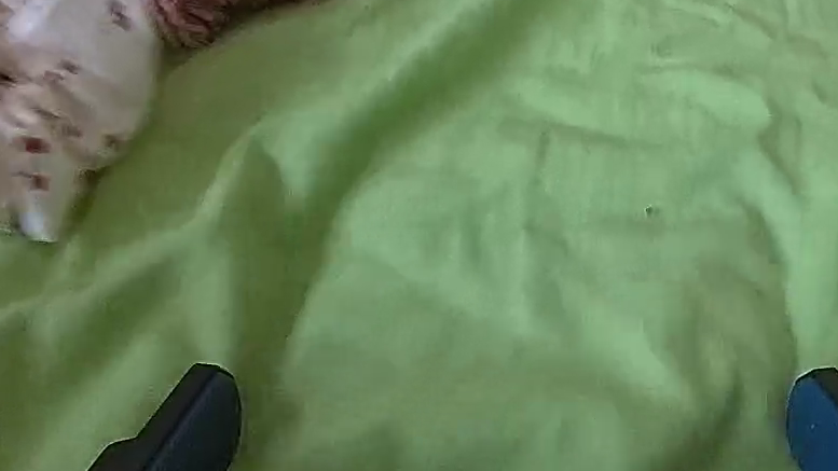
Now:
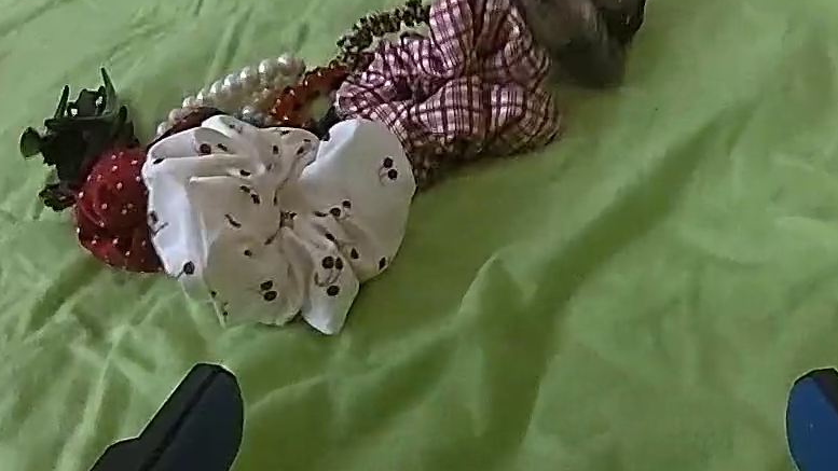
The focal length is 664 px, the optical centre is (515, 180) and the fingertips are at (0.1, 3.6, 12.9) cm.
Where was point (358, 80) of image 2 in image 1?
out of view
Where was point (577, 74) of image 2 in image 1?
out of view
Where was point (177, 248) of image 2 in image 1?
out of view
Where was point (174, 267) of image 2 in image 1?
out of view
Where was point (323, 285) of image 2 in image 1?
[23, 175]
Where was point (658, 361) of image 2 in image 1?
[474, 276]
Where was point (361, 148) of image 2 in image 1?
out of view
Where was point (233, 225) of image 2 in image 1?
out of view
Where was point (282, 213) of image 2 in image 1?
out of view
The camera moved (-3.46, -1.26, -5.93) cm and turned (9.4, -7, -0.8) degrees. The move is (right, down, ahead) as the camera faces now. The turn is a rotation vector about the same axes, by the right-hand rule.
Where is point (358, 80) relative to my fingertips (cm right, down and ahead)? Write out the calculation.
In image 1: out of view, so can't triangulate
Estimated depth ≈ 26.0 cm
Right of the camera ≈ -6.3 cm
Down from the camera ≈ -4.0 cm
Offset = (right, down, depth) − fingertips = (-6.3, -4.0, 26.0) − (0.1, 3.6, 12.9) = (-6.4, -7.6, 13.1) cm
Between the fingers? no
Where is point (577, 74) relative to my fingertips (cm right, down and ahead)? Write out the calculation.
In image 1: out of view, so can't triangulate
Estimated depth ≈ 27.9 cm
Right of the camera = (x − centre x) × depth ÷ focal length = (577 − 515) × 27.9 ÷ 664 = 2.6 cm
Down from the camera = (y − centre y) × depth ÷ focal length = (74 − 180) × 27.9 ÷ 664 = -4.5 cm
Offset = (right, down, depth) − fingertips = (2.6, -4.5, 27.9) − (0.1, 3.6, 12.9) = (2.5, -8.1, 15.0) cm
Between the fingers? no
